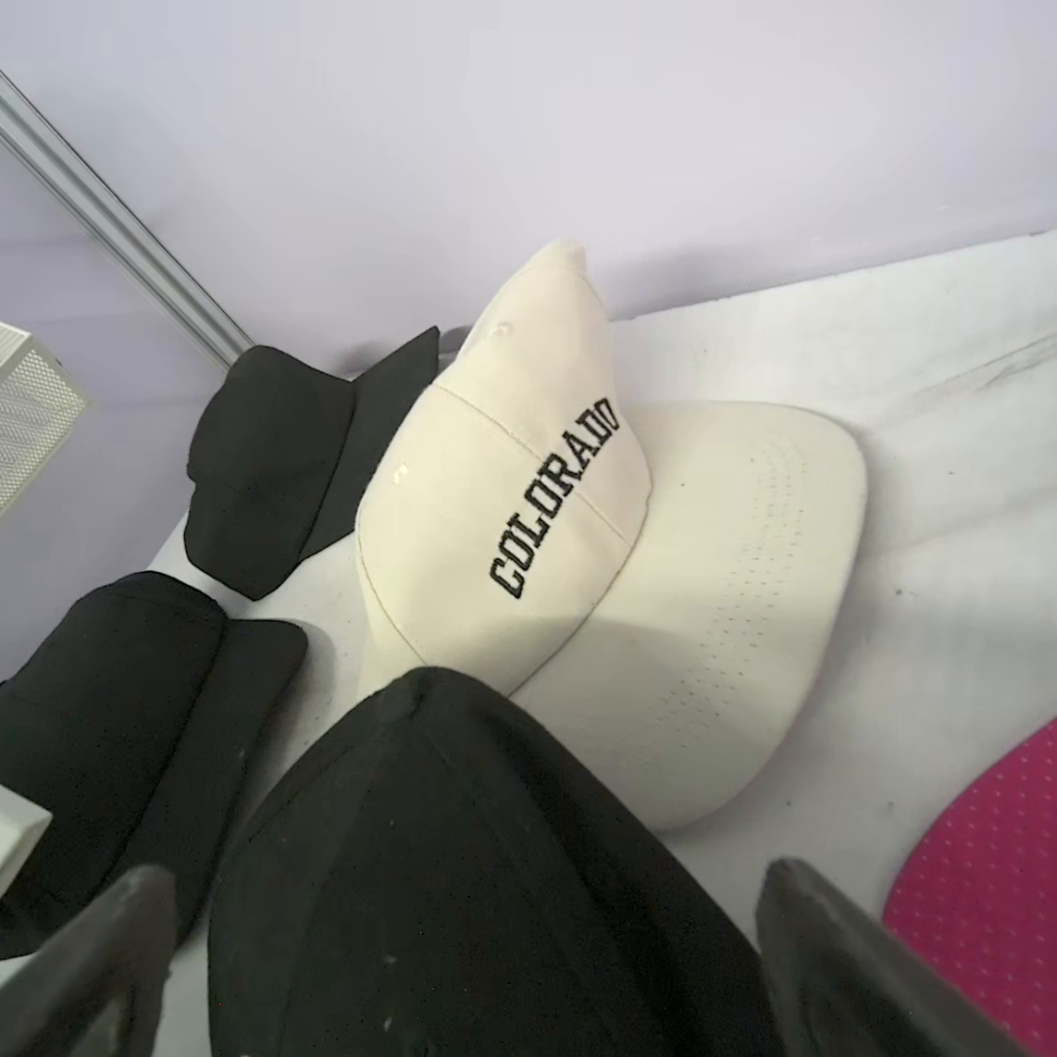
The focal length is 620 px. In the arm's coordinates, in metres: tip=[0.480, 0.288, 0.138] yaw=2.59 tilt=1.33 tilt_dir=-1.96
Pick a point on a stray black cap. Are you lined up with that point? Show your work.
Stray black cap: at (128, 723)
Where the gripper would land if it went straight down: (606, 986)
Offset right in the picture ≈ -0.275 m
Offset up in the picture ≈ 0.157 m
Picture right, in the arm's axes = (cos(yaw), sin(yaw)) = (cos(2.59), sin(2.59)) = (-0.852, 0.524)
Picture up, in the arm's axes = (-sin(yaw), cos(yaw)) = (-0.524, -0.852)
Move = offset right × picture right + offset up × picture up = -0.275 × (-0.852, 0.524) + 0.157 × (-0.524, -0.852) = (0.152, -0.278) m
Target = tip + move = (0.480, 0.288) + (0.152, -0.278) = (0.632, 0.010) m
Length of the move = √(0.152² + (-0.278)²) = 0.317 m
Lined up (within 0.02 m)? 0.317 ≥ 0.02, so no
